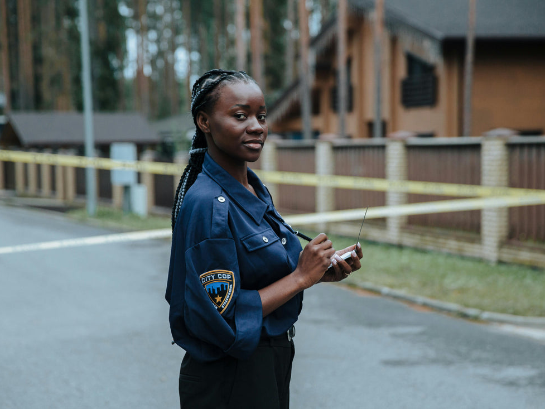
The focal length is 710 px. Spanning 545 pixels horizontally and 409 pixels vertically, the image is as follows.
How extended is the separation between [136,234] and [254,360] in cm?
679

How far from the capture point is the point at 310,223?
610 inches

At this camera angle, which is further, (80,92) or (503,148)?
(80,92)

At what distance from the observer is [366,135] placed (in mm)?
27202

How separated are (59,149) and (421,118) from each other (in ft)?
47.9

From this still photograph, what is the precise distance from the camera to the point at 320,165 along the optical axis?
49.8ft

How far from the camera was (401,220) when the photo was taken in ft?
42.3

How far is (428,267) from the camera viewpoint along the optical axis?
10499 mm

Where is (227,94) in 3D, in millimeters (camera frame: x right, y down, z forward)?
(-142, -347, 2246)

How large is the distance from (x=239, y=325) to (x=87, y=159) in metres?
15.7

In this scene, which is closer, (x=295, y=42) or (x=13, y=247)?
(x=13, y=247)

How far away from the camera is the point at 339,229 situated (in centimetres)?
1466

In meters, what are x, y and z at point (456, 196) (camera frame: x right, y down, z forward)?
(3.04, -0.13, 11.79)

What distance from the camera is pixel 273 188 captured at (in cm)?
1722

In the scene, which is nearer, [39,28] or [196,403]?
[196,403]

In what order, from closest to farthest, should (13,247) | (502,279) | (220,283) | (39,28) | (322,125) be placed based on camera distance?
(220,283)
(502,279)
(13,247)
(322,125)
(39,28)

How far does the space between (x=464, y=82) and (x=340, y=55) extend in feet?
14.6

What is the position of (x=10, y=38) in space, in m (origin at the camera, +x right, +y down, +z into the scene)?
(-18.10, -11.46, 49.41)

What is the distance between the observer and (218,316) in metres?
2.13

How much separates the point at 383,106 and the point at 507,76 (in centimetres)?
481

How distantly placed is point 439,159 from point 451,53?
1097 cm

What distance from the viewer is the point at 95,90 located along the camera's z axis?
47911mm

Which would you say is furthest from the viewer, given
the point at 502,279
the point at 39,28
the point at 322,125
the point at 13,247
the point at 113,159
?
the point at 39,28
